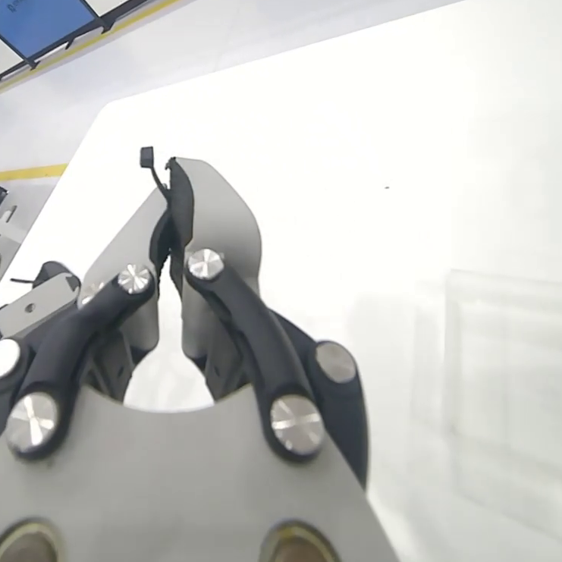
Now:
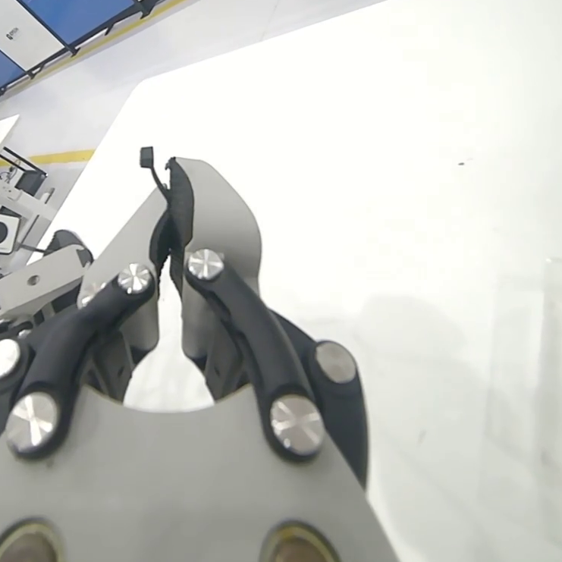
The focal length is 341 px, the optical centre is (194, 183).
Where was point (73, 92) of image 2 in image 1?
[32, 107]
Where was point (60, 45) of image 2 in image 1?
[18, 58]
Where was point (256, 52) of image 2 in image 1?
[217, 82]
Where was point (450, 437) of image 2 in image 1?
[384, 419]
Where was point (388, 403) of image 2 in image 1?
hidden
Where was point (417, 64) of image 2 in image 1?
[353, 101]
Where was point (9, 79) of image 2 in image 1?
out of view
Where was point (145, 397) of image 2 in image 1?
hidden
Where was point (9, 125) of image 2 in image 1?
out of view
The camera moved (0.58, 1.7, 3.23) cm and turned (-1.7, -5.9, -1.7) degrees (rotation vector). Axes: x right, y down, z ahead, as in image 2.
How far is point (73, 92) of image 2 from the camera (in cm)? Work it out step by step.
In image 1: (32, 107)
Lens distortion: small
Corrected for the turn = (32, 107) rotated by (1.7, 5.9, 1.7) degrees = (75, 96)
Disparity in y = 96 - 92 = 4 px, too small to triangulate
Depth by eye ≈ 325.7 cm
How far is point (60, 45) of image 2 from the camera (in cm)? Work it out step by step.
In image 1: (18, 58)
Lens distortion: small
Corrected for the turn = (18, 58) rotated by (1.7, 5.9, 1.7) degrees = (62, 48)
Disparity in y = 48 - 45 = 3 px, too small to triangulate
Depth by eye ≈ 393.0 cm
